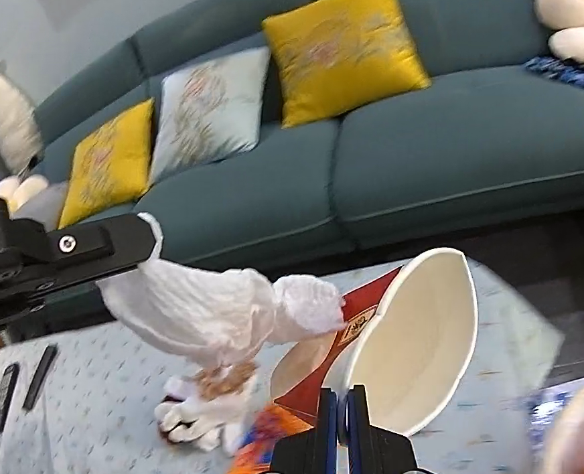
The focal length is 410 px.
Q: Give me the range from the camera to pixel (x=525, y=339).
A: 0.473 metres
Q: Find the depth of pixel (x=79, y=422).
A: 0.546 metres
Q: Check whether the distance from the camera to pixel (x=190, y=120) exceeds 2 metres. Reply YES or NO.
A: NO
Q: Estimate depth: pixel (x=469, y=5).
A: 1.076 metres
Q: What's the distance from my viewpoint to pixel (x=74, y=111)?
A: 1.635 metres
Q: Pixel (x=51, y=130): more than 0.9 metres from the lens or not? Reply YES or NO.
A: YES
